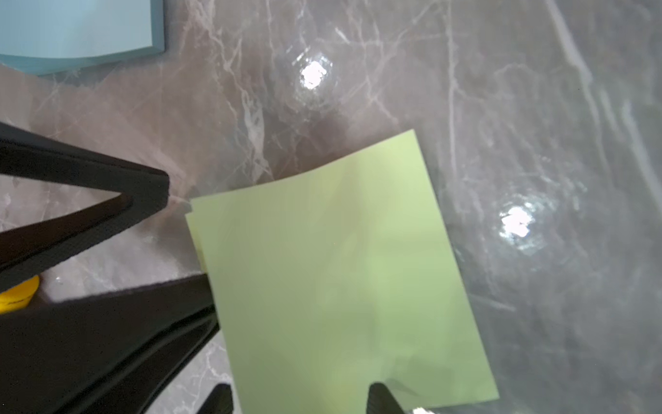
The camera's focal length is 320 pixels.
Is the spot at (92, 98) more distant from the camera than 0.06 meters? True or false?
True.
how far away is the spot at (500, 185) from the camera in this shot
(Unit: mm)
103 millimeters.
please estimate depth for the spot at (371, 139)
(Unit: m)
0.111 meters.
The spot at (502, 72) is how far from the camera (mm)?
102 millimeters.
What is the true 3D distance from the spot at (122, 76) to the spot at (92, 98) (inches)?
0.7 inches.
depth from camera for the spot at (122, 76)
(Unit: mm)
133 millimeters.
